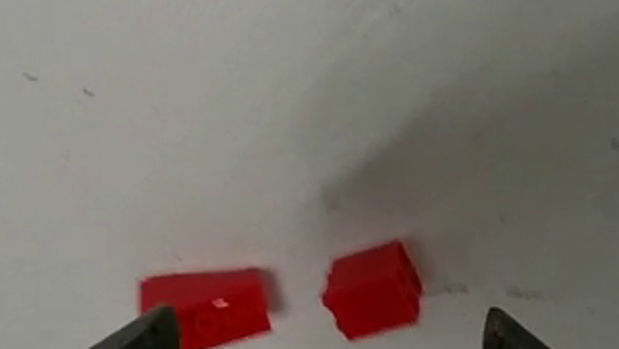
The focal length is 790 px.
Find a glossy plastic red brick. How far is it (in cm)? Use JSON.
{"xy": [220, 307], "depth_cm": 20.4}
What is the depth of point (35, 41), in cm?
18.3
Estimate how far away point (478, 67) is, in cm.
17.4
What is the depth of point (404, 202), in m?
0.20
